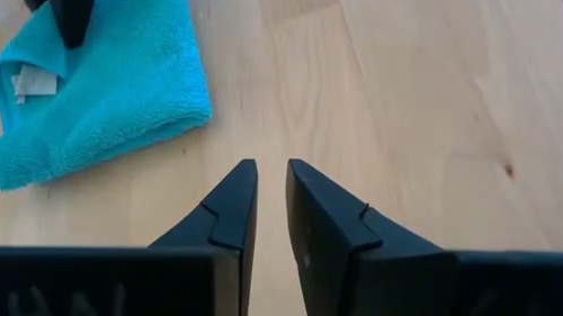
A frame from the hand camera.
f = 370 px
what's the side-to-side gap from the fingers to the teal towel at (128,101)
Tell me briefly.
Roughly 0.076 metres to the left for the teal towel at (128,101).
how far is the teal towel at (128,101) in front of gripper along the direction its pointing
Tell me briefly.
The teal towel at (128,101): 0.110 metres.
